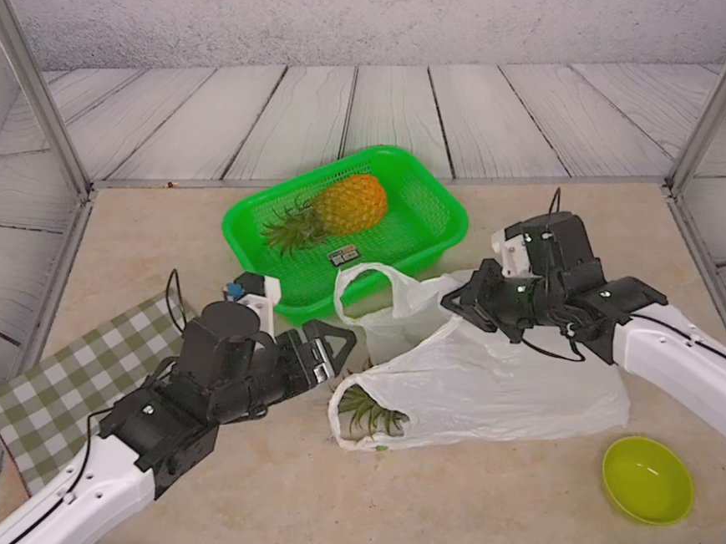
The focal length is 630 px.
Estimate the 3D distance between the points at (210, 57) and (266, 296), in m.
0.528
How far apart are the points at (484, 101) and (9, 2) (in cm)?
79.6
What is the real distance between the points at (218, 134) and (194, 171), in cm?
12.2
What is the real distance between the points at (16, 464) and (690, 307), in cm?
106.4
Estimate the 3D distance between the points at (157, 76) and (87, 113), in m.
0.167
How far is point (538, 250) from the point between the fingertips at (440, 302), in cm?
19.8
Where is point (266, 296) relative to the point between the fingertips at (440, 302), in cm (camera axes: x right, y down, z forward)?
-21.6, -2.3, -12.9
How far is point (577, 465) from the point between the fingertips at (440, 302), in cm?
30.5
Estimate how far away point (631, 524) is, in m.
0.813
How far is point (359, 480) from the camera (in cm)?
86.7
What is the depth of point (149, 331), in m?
1.011
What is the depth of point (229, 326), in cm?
58.4
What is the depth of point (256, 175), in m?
1.264
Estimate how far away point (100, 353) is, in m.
0.979
